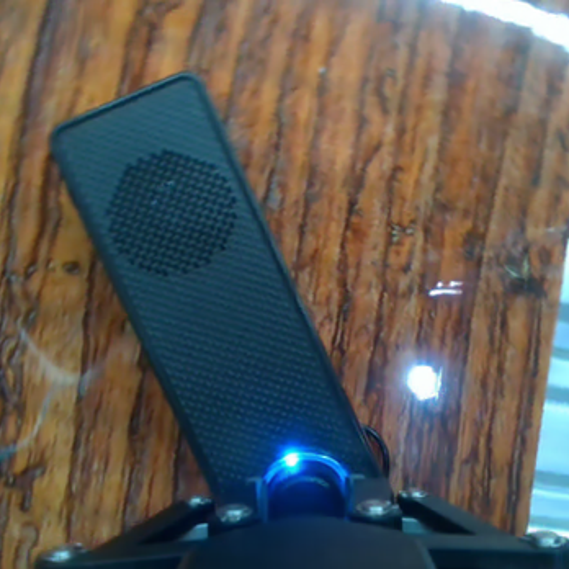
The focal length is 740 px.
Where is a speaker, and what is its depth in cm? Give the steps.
Position in the image: (159, 190)
Edge pixels: (139, 336), (285, 269)
Size in pixels = √((285 − 139)² + (336 − 269)²) = 161 px
True size ≈ 5.5 cm
Distance = focal length × true size / size in pixels = 740 × 5.5 / 161 = 25.3 cm
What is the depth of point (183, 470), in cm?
31.5
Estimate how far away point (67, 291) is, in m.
0.308
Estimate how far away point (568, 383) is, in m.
0.351
